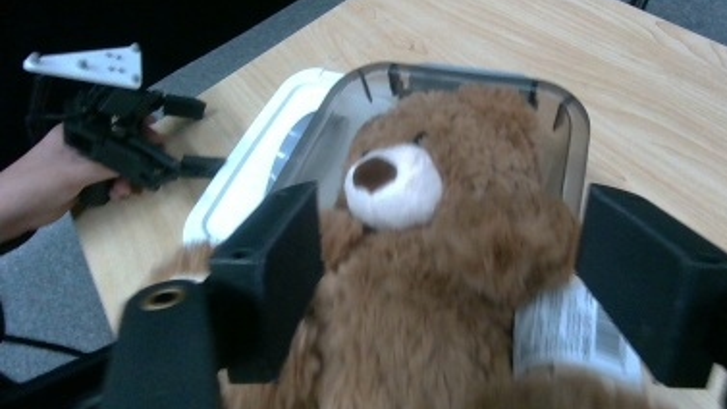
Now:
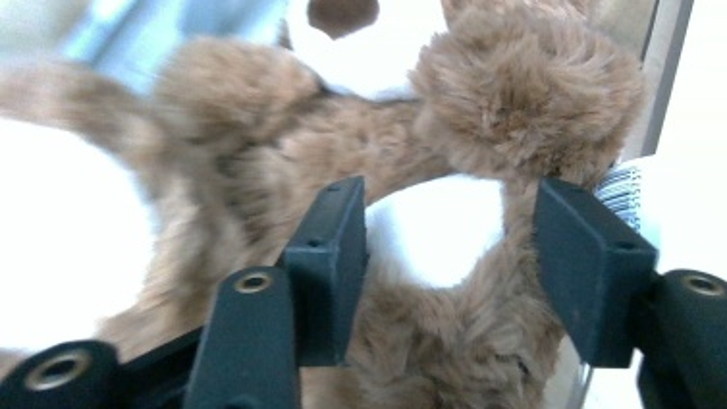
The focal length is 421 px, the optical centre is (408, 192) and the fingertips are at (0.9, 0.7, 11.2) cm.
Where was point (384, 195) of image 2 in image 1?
[404, 293]
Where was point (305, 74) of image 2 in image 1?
[354, 223]
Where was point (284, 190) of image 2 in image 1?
[340, 297]
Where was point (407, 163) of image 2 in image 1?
[421, 271]
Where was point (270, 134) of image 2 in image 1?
[333, 264]
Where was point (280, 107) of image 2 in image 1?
[340, 246]
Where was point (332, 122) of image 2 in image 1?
[370, 250]
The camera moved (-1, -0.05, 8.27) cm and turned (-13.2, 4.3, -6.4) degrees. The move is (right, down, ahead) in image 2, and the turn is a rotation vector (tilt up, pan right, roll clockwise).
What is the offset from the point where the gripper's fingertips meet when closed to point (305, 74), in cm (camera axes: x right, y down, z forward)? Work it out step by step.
Match in image 1: (354, 223)
Lens distortion: small
Corrected for the turn = (354, 223) rotated by (13.2, -4.3, 6.4) degrees = (323, 117)
Shift in y = 117 - 74 = 43 px
Pixels from centre = 117 - 192 = -75 px
Depth = (focal length · move down - pixels from centre · move ahead) / shift = (421 · (-0.05) - (-75) · 8.27) / 43 = (-21.05 - (-620.25)) / 43 = 599.2 / 43 = 13.9 cm
Right of the camera = (x - centre x) · depth / focal length = (305 - 408) · 13.9 / 421 = -3.4 cm
Down from the camera = (y - centre y) · depth / focal length = (74 - 192) · 13.9 / 421 = -3.9 cm
Offset = (right, down, depth) - fingertips = (-3.4, -3.9, 13.9) - (0.9, 0.7, 11.2) = (-4.3, -4.6, 2.7) cm
Is that point where the fingertips would close? no
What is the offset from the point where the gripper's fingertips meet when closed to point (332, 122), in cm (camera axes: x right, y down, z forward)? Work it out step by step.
Match in image 1: (370, 250)
Lens distortion: small
Corrected for the turn = (370, 250) rotated by (13.2, -4.3, 6.4) degrees = (337, 146)
Shift in y = 146 - 122 = 24 px
Pixels from centre = 146 - 192 = -46 px
Depth = (focal length · move down - pixels from centre · move ahead) / shift = (421 · (-0.05) - (-46) · 8.27) / 24 = (-21.05 - (-380.42)) / 24 = 359.37 / 24 = 15.0 cm
Right of the camera = (x - centre x) · depth / focal length = (332 - 408) · 15.0 / 421 = -2.7 cm
Down from the camera = (y - centre y) · depth / focal length = (122 - 192) · 15.0 / 421 = -2.5 cm
Offset = (right, down, depth) - fingertips = (-2.7, -2.5, 15.0) - (0.9, 0.7, 11.2) = (-3.6, -3.2, 3.8) cm
Is that point where the fingertips would close? no
